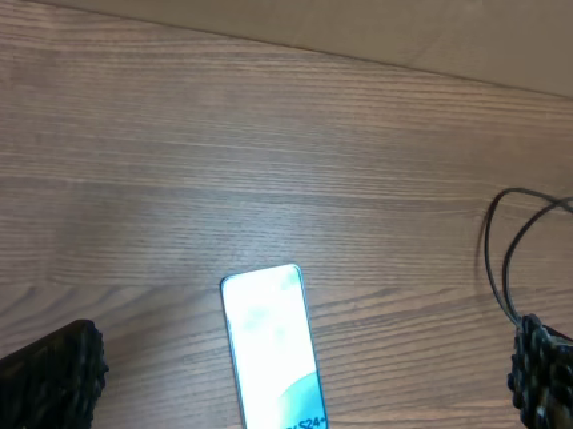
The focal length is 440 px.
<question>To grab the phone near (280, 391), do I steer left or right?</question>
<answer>left</answer>
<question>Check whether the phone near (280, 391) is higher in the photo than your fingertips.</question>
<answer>no</answer>
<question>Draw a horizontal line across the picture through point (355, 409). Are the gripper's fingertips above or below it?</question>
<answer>above</answer>
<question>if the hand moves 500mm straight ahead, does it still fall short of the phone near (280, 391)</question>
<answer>no</answer>
